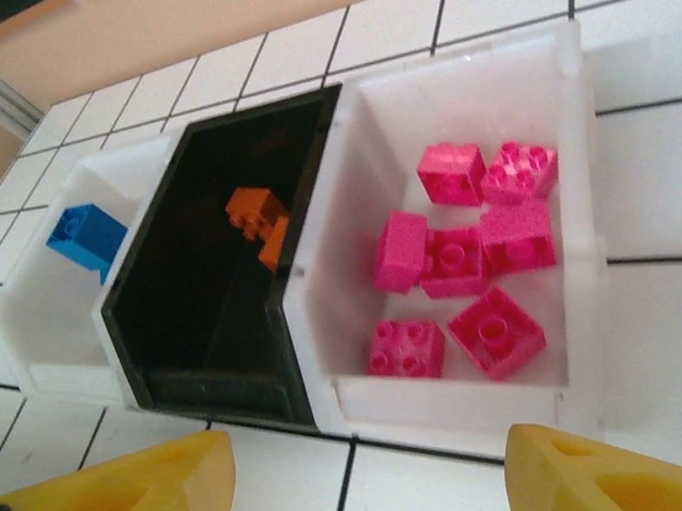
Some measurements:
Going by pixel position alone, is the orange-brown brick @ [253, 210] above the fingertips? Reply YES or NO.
YES.
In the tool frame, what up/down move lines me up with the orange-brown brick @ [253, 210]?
For the arm to point straight at the orange-brown brick @ [253, 210], its up/down shift in the tool frame is 34 millimetres down.
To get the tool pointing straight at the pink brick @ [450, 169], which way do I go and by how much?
The offset is 49 millimetres right and 5 millimetres up.
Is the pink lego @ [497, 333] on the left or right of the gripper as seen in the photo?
Right, that's it.
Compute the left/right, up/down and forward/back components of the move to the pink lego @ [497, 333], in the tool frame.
The hand-frame displacement from the fingertips to the pink lego @ [497, 333] is 61 millimetres right, 50 millimetres down and 117 millimetres forward.
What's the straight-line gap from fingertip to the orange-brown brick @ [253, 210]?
About 252 millimetres straight-line.
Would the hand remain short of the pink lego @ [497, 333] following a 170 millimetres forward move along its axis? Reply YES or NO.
NO
